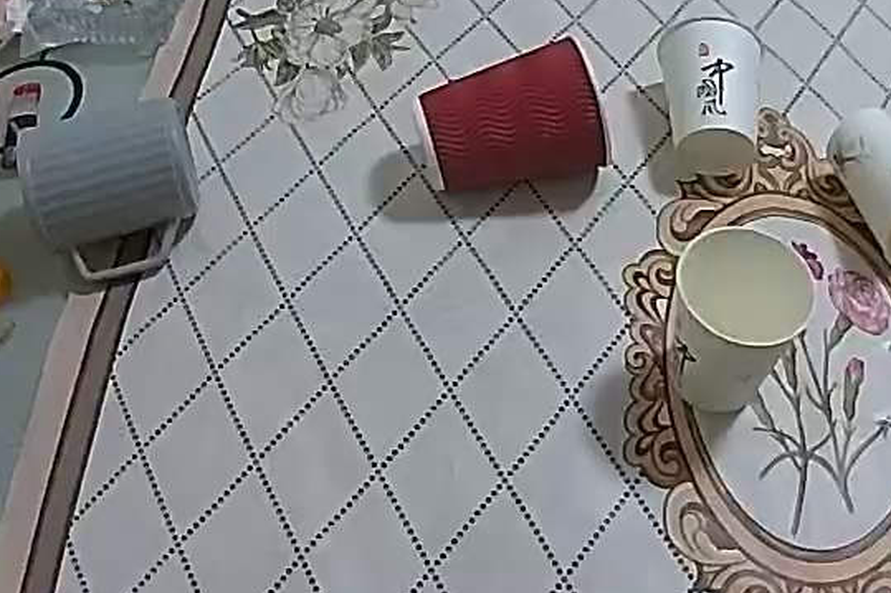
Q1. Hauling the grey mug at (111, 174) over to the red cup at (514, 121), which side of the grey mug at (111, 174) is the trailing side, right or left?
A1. left

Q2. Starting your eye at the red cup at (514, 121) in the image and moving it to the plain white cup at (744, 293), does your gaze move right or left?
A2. right

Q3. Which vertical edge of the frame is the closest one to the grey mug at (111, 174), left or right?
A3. left

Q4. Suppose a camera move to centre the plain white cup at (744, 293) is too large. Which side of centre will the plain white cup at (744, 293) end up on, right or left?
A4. left

